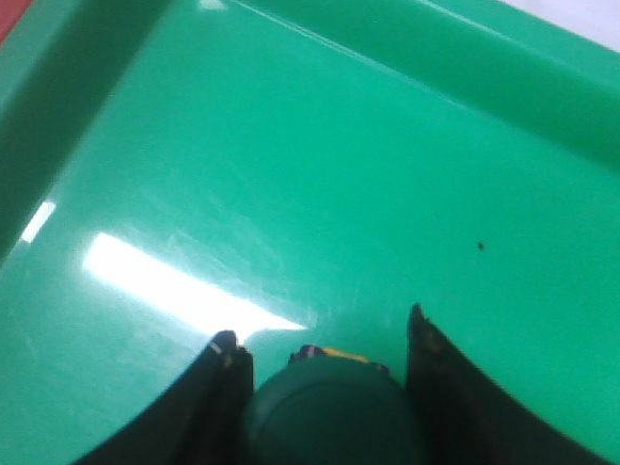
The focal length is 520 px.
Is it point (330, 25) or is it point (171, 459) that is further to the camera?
point (330, 25)

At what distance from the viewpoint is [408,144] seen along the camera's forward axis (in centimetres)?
19.6

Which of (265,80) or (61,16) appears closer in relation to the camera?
(61,16)

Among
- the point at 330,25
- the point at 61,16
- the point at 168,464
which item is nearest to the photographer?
the point at 168,464

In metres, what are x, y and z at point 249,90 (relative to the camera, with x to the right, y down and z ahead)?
(-0.023, -0.054, 0.200)

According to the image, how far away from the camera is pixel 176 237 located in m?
0.186

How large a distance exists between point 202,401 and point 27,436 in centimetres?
11.9

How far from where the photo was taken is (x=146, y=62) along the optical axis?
0.201 metres

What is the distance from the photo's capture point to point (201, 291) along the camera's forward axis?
182 mm

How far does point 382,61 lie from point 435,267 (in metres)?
0.081

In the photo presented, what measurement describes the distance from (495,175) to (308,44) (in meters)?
0.087

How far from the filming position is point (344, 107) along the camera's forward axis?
0.199 m

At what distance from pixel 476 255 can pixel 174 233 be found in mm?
107

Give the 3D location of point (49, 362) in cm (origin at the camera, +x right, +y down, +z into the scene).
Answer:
(-8.5, 4.2, 17.5)

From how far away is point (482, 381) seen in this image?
88 millimetres

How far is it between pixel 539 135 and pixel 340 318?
3.92 inches

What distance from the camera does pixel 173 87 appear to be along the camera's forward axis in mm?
199

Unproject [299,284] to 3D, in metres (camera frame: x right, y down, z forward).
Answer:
(-0.004, 0.018, 0.183)

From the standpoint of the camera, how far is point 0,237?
0.592ft

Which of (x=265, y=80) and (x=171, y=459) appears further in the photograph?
(x=265, y=80)

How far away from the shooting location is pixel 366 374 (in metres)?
0.103

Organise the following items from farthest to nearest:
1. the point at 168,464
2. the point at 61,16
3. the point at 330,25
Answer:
the point at 330,25 > the point at 61,16 > the point at 168,464

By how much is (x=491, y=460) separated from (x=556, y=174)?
15.3 cm
